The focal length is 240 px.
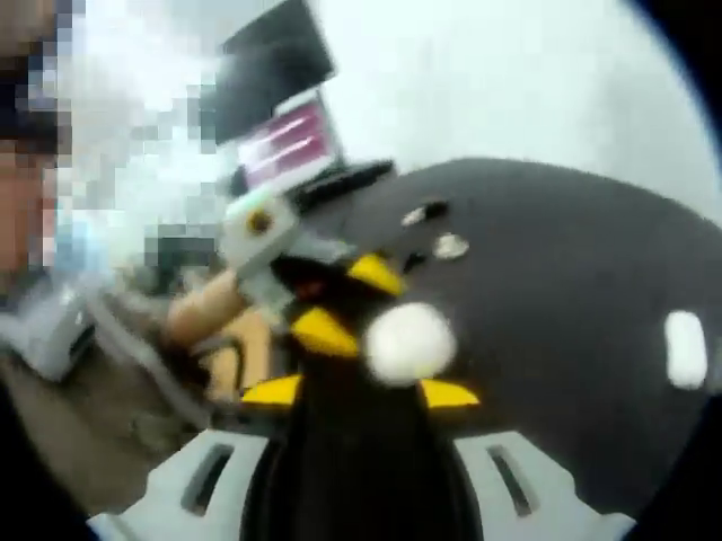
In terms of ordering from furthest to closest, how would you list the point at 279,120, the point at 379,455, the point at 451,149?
the point at 451,149 → the point at 279,120 → the point at 379,455

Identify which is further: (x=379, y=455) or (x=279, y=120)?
(x=279, y=120)

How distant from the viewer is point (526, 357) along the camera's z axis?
0.380 ft

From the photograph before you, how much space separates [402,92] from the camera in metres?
0.877

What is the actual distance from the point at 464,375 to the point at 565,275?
0.436 feet

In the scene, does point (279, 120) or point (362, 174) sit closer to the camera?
point (279, 120)

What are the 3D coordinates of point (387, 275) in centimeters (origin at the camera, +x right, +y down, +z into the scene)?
(2.1, 0.3, 19.1)

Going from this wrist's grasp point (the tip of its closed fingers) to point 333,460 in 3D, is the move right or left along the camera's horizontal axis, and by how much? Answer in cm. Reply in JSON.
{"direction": "left", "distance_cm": 2.7}

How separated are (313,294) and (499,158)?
0.736 m

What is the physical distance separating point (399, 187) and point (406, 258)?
1.309ft

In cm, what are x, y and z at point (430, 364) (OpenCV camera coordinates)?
(3.8, 5.1, 12.0)

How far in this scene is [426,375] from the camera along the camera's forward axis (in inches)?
4.74

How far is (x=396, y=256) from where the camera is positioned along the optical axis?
0.284 m

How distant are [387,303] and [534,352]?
0.383 feet

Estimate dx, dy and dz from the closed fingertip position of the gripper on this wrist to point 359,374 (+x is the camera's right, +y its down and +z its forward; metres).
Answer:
(-0.013, 0.017, 0.028)

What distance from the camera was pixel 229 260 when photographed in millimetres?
191

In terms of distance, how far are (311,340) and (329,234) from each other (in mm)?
306

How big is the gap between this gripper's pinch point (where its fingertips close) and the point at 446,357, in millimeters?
38

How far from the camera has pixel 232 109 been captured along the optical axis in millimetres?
638

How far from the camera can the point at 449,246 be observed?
0.243m

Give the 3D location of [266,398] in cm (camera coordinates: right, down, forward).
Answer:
(-3.9, 5.2, 8.3)

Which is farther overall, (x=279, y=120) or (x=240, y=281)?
(x=279, y=120)

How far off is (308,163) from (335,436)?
0.780m

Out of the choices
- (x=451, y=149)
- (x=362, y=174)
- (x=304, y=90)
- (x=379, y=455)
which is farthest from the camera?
(x=362, y=174)

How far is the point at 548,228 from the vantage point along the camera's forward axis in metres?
0.217

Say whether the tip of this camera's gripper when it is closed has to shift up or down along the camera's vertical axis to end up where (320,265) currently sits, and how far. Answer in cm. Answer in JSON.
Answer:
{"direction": "up", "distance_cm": 6.1}

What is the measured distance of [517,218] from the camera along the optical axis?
26.4 centimetres
